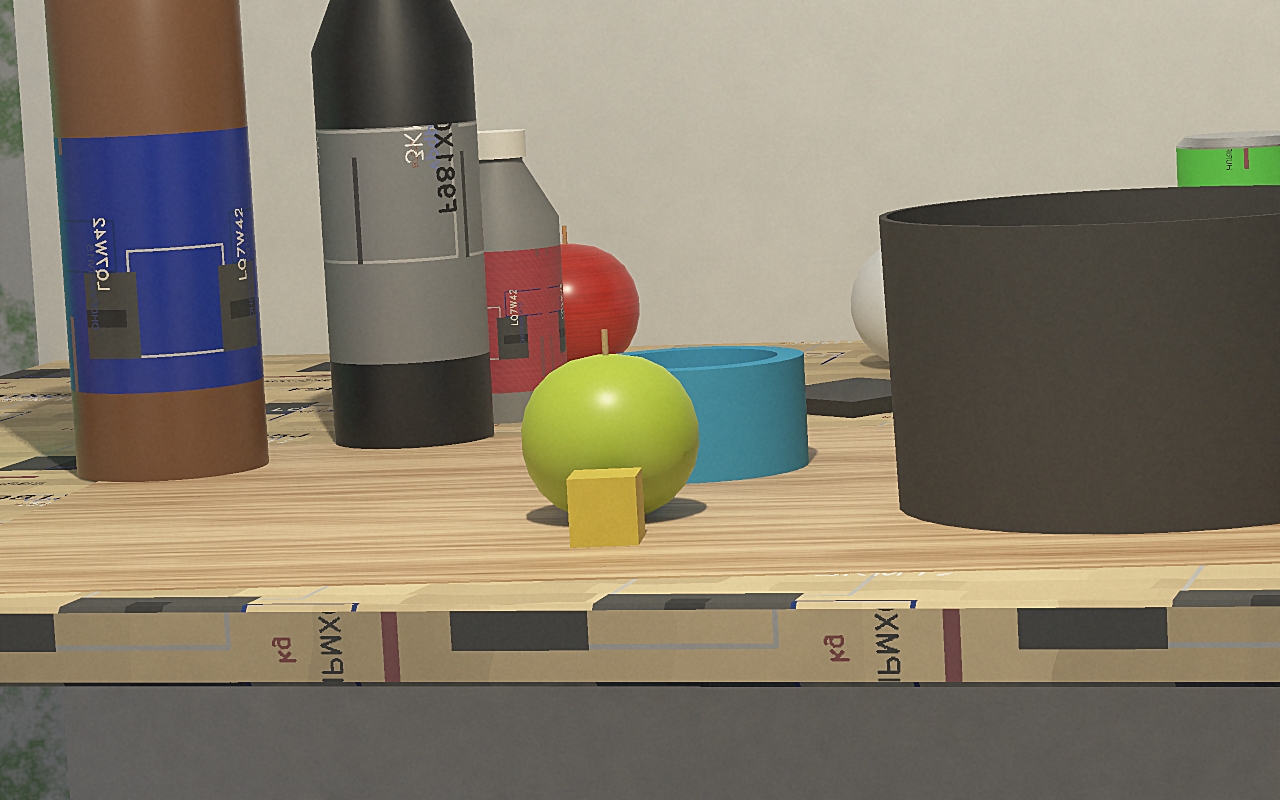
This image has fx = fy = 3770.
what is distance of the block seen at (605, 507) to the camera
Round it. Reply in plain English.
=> The depth of the block seen at (605, 507) is 1.4 metres.
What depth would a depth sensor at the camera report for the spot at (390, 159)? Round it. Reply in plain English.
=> Along the camera's viewing axis, the spot at (390, 159) is 1.8 metres out.
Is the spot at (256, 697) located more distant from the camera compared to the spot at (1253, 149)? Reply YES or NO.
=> YES
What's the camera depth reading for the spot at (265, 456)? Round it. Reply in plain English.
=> The depth of the spot at (265, 456) is 1.7 metres.
